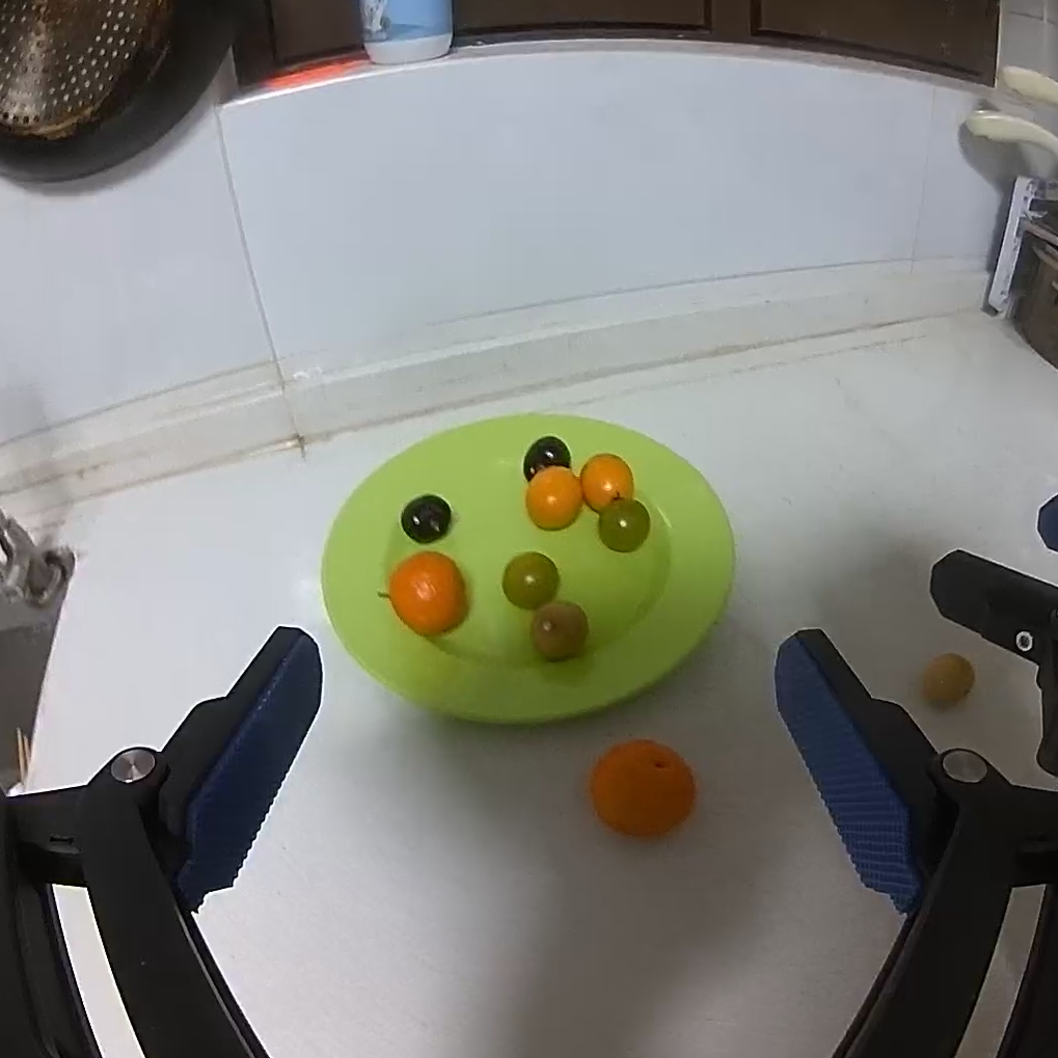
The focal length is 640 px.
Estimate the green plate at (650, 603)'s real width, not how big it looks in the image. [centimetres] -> About 21.3 cm.
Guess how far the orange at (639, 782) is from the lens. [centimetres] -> About 21.3 cm.
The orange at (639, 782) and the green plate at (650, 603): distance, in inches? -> About 4.2 in.
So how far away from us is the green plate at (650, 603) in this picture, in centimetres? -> About 30.7 cm.
